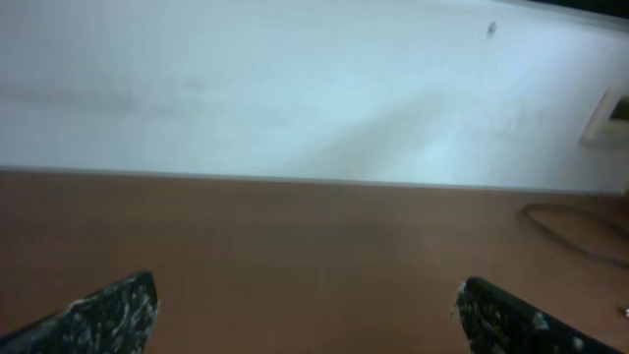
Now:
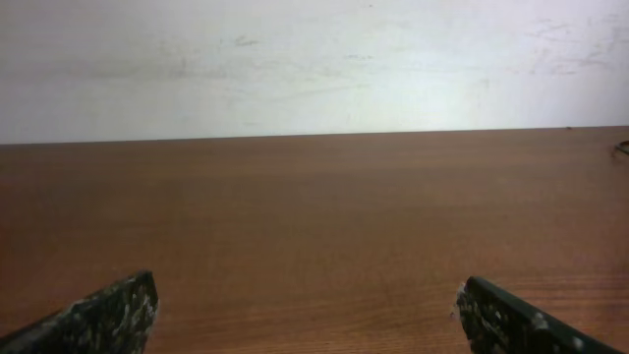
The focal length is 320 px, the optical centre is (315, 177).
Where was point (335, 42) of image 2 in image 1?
[287, 93]
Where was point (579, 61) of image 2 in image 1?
[499, 131]
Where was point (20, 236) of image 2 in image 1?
out of view
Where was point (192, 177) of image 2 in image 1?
[125, 218]
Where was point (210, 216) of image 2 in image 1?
[140, 267]
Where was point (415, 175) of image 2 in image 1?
[352, 228]
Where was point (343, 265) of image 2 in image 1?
[272, 327]
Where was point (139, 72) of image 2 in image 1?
[78, 101]
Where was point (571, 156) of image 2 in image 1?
[490, 216]
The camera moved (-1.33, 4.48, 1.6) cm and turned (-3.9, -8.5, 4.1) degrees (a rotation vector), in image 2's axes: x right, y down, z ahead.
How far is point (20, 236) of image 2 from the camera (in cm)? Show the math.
Match in image 1: out of view, so can't triangulate
Estimated depth ≈ 36.9 cm
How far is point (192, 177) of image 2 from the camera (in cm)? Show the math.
Match in image 1: (125, 218)
Lens distortion: small
With the camera's turn undone = (125, 218) rotated by (3.9, 8.5, -4.1) degrees = (188, 205)
Parallax in y = 205 - 177 = 28 px
Pixels from centre = 205 - 177 = 28 px
Depth = (focal length × move down - pixels from centre × move ahead) / parallax = (320 × 4.48 - 28 × 1.6) / 28 = (1433.6 - 44.8) / 28 = 1388.8 / 28 = 49.6 cm
